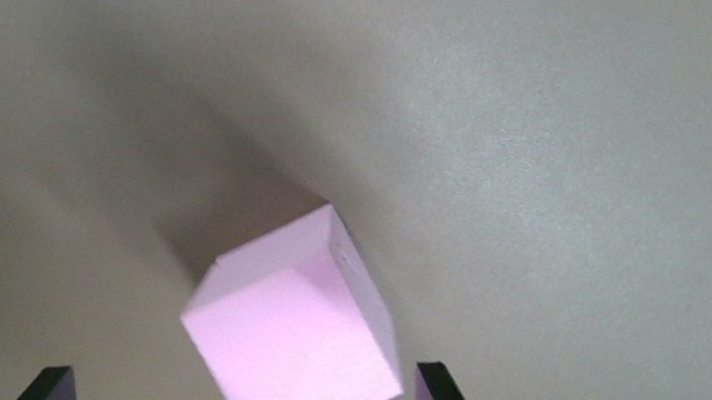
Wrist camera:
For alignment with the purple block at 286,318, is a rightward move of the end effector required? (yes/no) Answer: yes
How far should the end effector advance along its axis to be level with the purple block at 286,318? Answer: 4.0 centimeters
